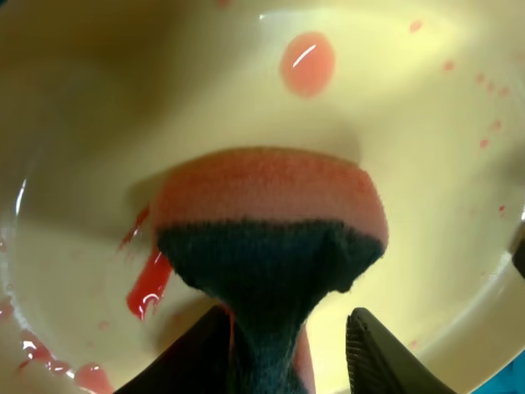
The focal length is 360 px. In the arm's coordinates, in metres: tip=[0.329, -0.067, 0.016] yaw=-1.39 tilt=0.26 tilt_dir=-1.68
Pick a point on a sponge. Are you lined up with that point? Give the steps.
Sponge: pixel (269, 223)
Spot straight below the gripper: (285, 323)
Offset right in the image ≈ -0.003 m
Offset up in the image ≈ 0.031 m
Image right, in the arm's axes = (cos(yaw), sin(yaw)) = (cos(-1.39), sin(-1.39)) = (0.180, -0.984)
Image up, in the arm's axes = (-sin(yaw), cos(yaw)) = (0.984, 0.180)
Move = offset right × image right + offset up × image up = -0.003 × (0.180, -0.984) + 0.031 × (0.984, 0.180) = (0.030, 0.009) m
New position = tip + move = (0.329, -0.067) + (0.030, 0.009) = (0.359, -0.058) m
Distance to move = √(0.030² + 0.009²) = 0.031 m
Lined up (within 0.02 m)? 0.031 ≥ 0.02, so no
